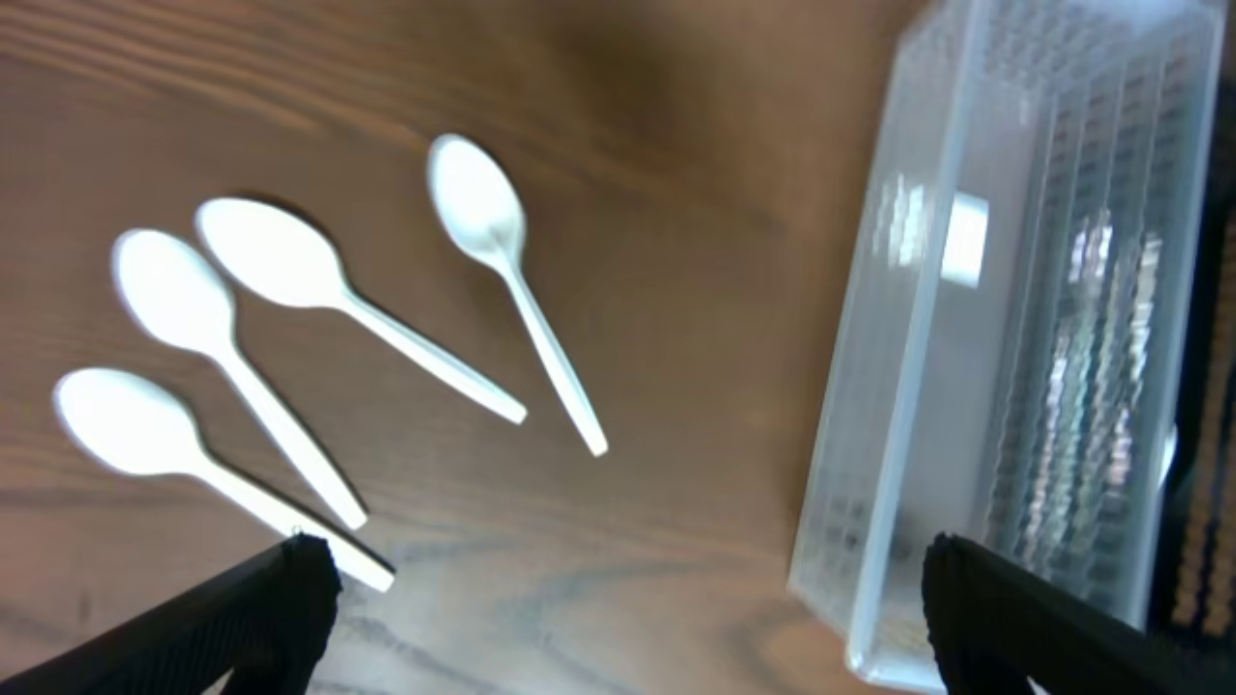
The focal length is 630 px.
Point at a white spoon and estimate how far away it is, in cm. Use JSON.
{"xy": [474, 195], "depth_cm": 31.0}
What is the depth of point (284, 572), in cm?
8.2
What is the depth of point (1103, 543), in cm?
28.1
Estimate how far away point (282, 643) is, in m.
0.083
